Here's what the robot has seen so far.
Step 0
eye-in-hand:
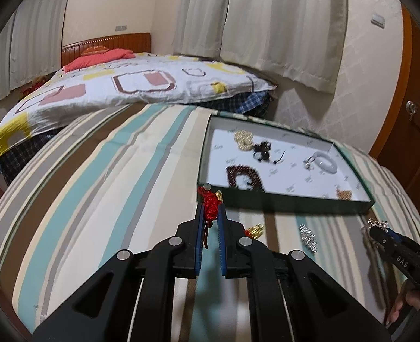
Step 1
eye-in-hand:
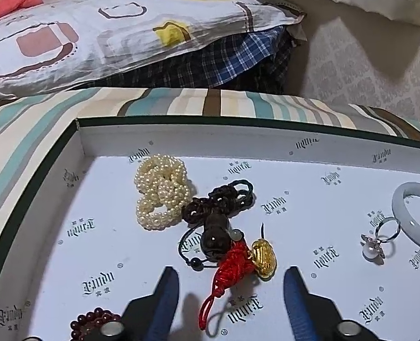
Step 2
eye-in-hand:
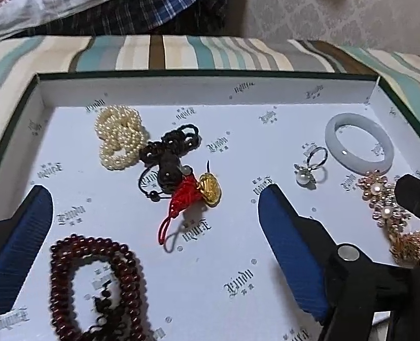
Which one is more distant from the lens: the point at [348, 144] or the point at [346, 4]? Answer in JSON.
{"estimate": "point at [346, 4]"}
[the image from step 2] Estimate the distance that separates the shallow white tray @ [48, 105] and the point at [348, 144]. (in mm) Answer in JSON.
{"estimate_mm": 261}
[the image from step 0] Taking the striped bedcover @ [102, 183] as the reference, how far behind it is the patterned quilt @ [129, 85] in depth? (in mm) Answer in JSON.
{"estimate_mm": 318}
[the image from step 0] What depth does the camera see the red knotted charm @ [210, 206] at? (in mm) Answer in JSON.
{"estimate_mm": 118}
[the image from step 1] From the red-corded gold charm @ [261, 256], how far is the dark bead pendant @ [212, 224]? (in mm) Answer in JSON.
{"estimate_mm": 31}
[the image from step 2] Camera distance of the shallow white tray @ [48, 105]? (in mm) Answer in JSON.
{"estimate_mm": 237}
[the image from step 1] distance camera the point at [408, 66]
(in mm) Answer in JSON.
{"estimate_mm": 608}
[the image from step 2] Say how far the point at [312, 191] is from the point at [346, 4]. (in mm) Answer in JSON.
{"estimate_mm": 738}
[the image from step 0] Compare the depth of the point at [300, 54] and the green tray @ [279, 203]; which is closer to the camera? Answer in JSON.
{"estimate": "green tray @ [279, 203]"}
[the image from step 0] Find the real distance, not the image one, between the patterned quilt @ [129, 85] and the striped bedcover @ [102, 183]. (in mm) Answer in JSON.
{"estimate_mm": 490}
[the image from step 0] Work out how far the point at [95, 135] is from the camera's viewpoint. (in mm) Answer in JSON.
{"estimate_mm": 296}
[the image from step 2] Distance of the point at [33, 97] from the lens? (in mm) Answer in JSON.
{"estimate_mm": 213}
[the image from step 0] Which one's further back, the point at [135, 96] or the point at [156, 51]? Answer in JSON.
{"estimate": "point at [156, 51]"}
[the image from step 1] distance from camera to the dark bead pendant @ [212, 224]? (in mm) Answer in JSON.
{"estimate_mm": 152}
